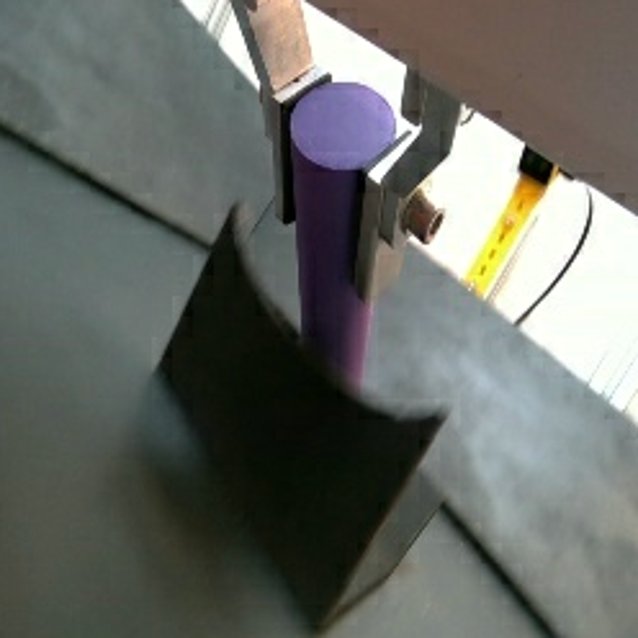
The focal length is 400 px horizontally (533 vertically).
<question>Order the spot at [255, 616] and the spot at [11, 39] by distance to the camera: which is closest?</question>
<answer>the spot at [255, 616]</answer>
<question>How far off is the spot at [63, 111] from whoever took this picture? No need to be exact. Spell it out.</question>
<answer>thirteen inches</answer>
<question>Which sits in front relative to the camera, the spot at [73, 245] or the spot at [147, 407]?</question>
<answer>the spot at [147, 407]</answer>
